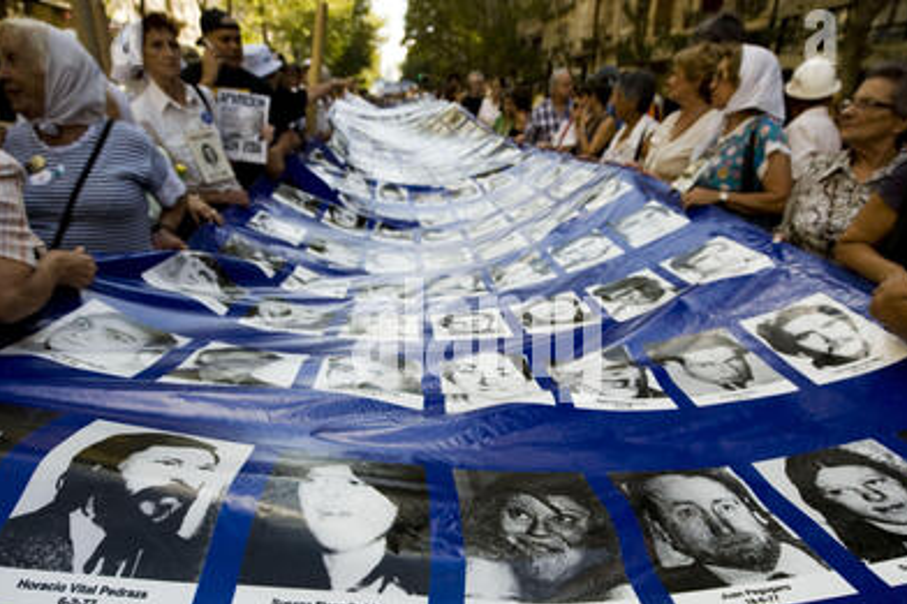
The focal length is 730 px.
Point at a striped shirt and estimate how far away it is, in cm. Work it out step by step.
Pixel: (100, 190)
Opposite edges: (5, 149), (177, 200)
Span in the image = √((177 − 5)² + (200 − 149)²) = 179 px
Physical span ≈ 43.8 cm
Depth = focal length × physical span ÷ span in the image = 730 × 43.8 ÷ 179 = 178.6 cm
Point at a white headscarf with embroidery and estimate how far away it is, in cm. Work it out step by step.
Pixel: (65, 77)
Opposite edges: (40, 21), (86, 123)
Span in the image = √((86 − 40)² + (123 − 21)²) = 112 px
Physical span ≈ 26.3 cm
Depth = focal length × physical span ÷ span in the image = 730 × 26.3 ÷ 112 = 171.4 cm
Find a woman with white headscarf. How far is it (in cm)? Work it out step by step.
Pixel: (82, 149)
Opposite edges: (8, 19), (139, 248)
Span in the image = √((139 − 8)² + (248 − 19)²) = 264 px
Physical span ≈ 62.6 cm
Depth = focal length × physical span ÷ span in the image = 730 × 62.6 ÷ 264 = 173.1 cm
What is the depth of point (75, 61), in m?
1.715
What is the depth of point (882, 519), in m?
1.079
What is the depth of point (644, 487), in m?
1.242
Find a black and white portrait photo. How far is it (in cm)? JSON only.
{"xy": [885, 510], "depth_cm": 109.2}
